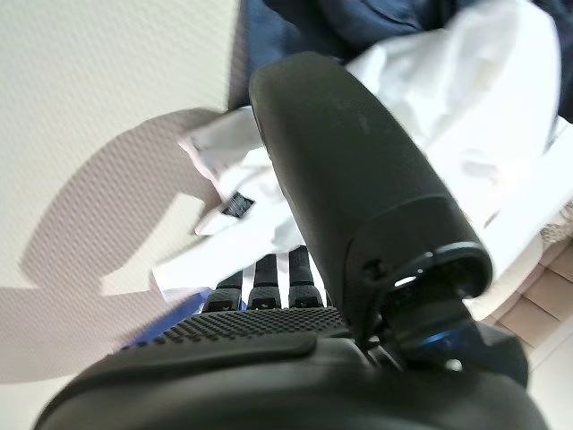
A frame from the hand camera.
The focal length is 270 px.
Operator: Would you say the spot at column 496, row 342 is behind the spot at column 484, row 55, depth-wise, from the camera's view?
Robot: no
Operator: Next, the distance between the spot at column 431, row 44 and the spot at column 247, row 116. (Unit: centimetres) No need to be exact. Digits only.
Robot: 8
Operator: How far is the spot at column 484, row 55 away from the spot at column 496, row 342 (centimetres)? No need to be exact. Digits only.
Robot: 12
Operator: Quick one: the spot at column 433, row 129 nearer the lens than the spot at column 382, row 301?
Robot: no
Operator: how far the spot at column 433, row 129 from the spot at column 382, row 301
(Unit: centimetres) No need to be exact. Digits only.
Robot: 10
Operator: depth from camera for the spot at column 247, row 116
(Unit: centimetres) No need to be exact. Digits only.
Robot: 13
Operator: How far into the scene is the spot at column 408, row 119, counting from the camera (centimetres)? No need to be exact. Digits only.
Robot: 12
